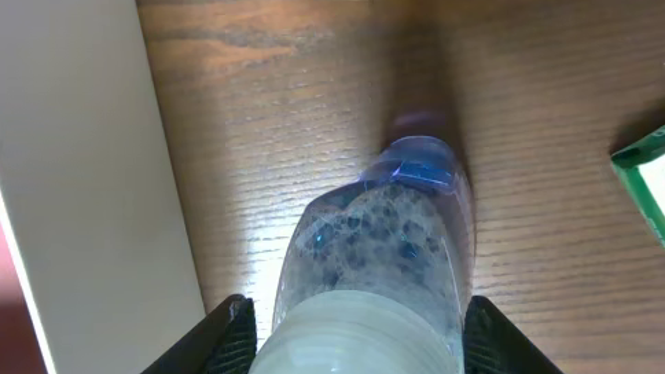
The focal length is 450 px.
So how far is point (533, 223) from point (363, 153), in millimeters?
about 83 millimeters
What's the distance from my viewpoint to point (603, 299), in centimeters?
about 19.9 centimeters
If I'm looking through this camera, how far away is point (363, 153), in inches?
about 7.8 inches
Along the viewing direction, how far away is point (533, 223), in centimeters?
about 19.6 centimeters
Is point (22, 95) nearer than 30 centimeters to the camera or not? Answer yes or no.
yes
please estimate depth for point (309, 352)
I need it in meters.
about 0.075 meters
